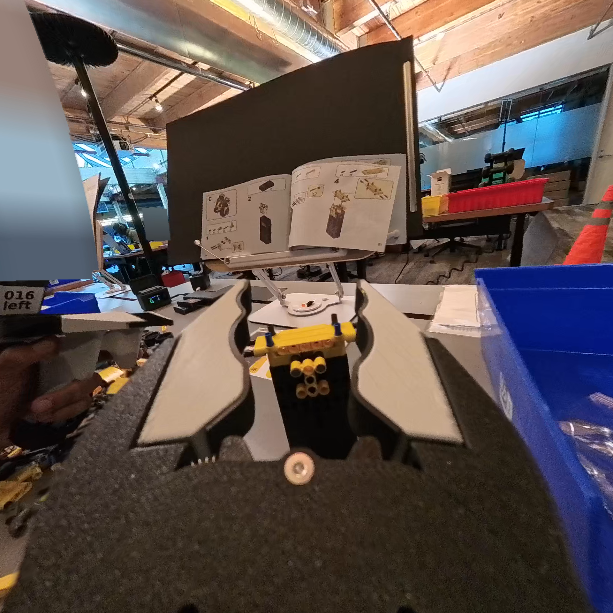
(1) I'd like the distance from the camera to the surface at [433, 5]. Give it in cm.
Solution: About 376.8 centimeters.
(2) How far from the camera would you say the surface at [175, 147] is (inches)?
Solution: About 20.0 inches.
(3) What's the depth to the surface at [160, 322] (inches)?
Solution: About 10.1 inches.
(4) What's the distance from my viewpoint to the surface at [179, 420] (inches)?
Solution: About 2.6 inches.
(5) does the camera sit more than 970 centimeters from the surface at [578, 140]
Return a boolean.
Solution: False
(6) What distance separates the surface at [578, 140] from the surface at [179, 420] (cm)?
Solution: About 775.5 centimeters.
